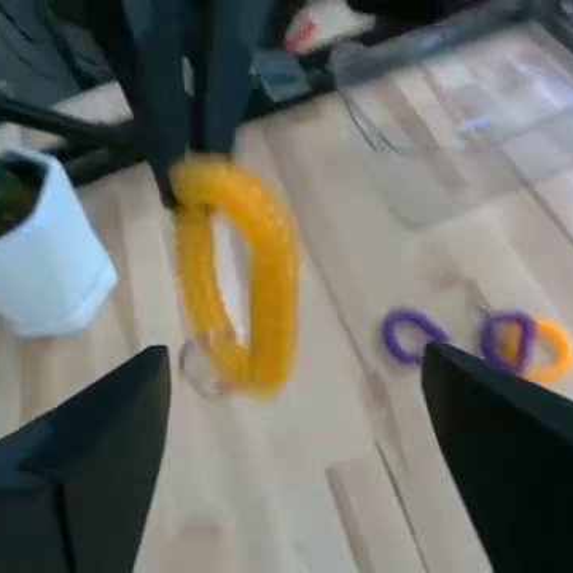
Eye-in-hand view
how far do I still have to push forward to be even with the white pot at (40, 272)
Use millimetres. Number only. 330
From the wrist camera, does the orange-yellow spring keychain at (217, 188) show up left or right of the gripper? left
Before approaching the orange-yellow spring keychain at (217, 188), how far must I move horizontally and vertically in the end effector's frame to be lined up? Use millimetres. left: 19 / up: 36
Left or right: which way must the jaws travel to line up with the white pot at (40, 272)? left
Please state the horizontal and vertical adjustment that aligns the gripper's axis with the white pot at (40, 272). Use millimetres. left: 201 / down: 94
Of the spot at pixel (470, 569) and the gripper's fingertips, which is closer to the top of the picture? the gripper's fingertips
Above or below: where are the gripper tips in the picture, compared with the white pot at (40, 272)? below
